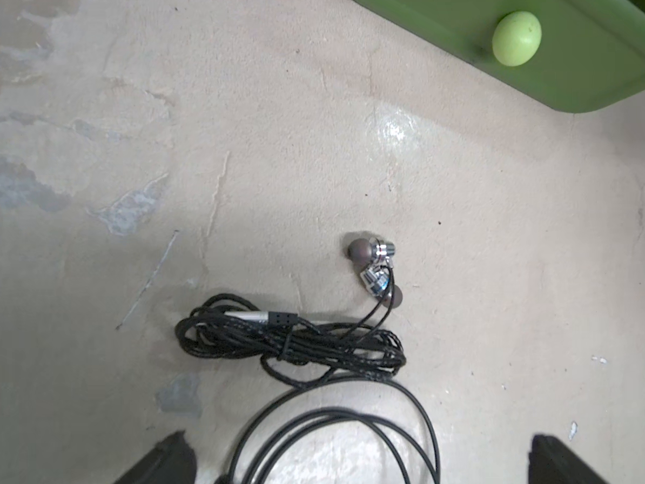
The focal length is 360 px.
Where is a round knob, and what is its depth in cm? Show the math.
Pixel: (517, 35)
Edges: (494, 31), (538, 46)
Size in pixels = √((538 − 494)² + (46 − 31)²) = 46 px
True size ≈ 2.3 cm
Depth = focal length × true size ÷ size in pixels = 360 × 2.3 ÷ 46 = 18.0 cm
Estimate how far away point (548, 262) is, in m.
0.232
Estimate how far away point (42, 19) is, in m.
0.135
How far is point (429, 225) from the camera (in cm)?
19.7
